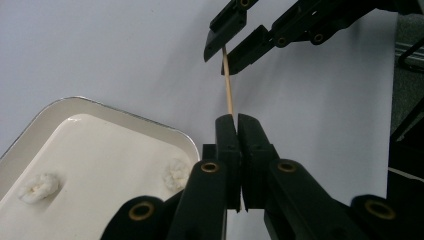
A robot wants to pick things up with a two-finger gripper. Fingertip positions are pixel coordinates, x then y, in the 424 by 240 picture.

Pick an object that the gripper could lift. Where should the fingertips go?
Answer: [[30, 177], [60, 203]]

